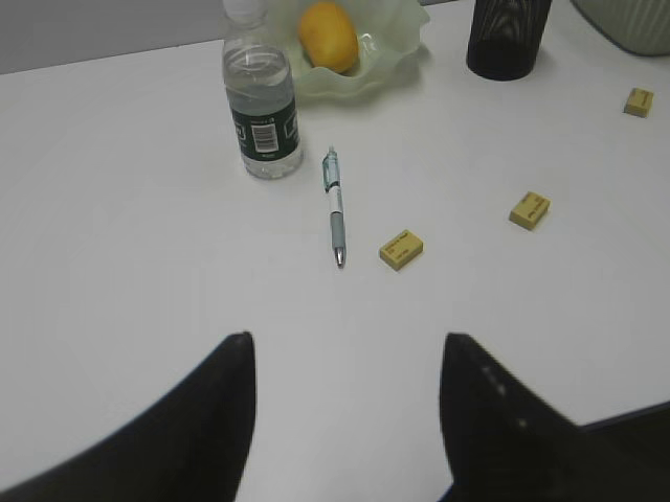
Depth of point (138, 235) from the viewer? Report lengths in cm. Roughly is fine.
Around 46 centimetres.
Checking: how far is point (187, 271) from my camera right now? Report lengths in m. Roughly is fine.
Maybe 0.43 metres.
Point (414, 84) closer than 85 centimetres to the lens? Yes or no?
yes
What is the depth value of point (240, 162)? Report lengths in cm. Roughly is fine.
Point (240, 162) sits about 52 centimetres away.
